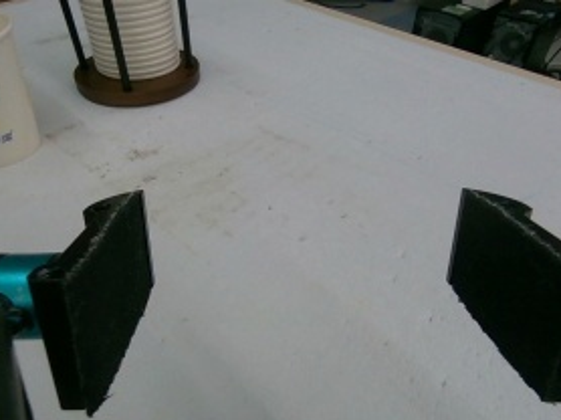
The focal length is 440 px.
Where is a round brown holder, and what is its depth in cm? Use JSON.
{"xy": [101, 87], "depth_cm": 35.2}
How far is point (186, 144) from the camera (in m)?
0.315
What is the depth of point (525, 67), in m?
1.567
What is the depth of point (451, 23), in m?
1.480
